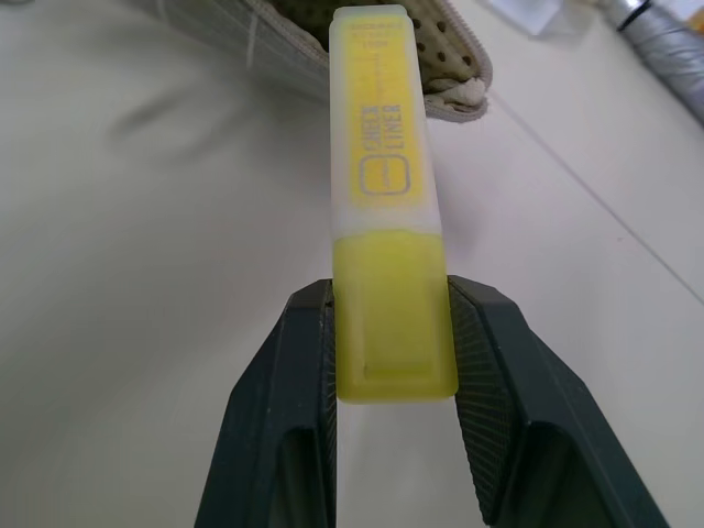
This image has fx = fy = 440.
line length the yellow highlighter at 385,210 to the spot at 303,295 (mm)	28
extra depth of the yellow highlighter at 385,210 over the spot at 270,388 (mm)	34
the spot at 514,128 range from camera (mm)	313
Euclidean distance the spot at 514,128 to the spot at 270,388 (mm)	306
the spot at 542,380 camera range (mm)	62
